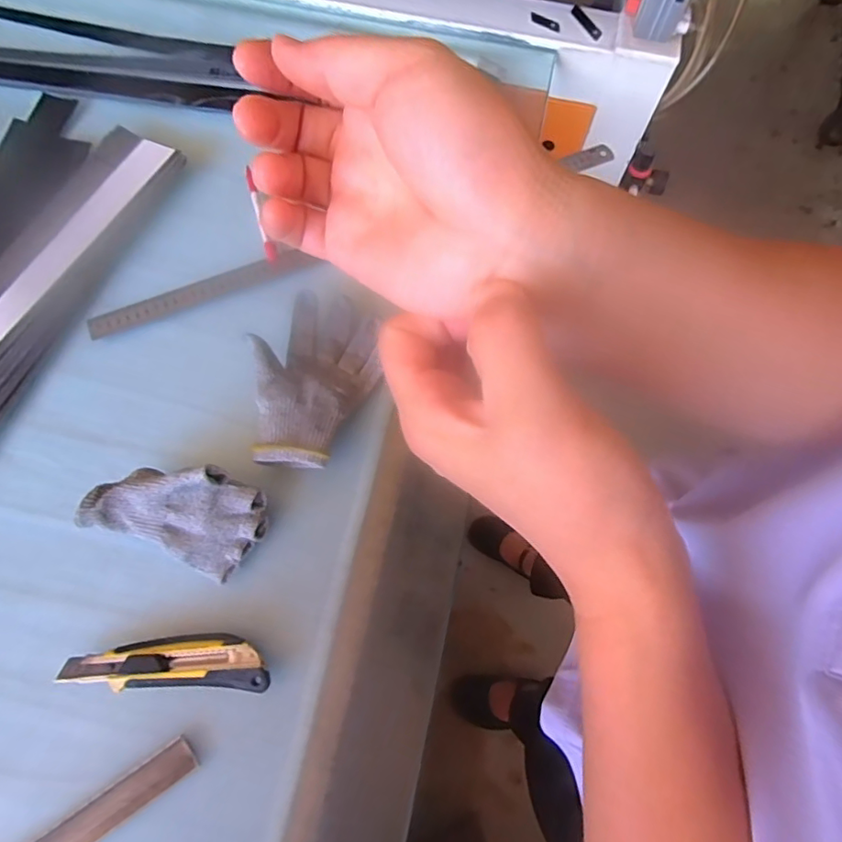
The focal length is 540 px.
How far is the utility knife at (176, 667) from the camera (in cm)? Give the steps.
Opposite edges: (56, 675), (270, 678)
Actual span across the line of sight ≈ 17.8 cm
Span in pixels = √((270 - 56)² + (678 - 675)²) = 214 px
Distance = focal length · actual span / span in pixels = 540 · 17.8 / 214 = 44.9 cm
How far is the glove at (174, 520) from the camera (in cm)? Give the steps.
Opposite edges: (94, 487), (250, 550)
Actual span across the line of sight ≈ 14.7 cm
Span in pixels = √((250 - 94)² + (550 - 487)²) = 168 px
Distance = focal length · actual span / span in pixels = 540 · 14.7 / 168 = 47.2 cm
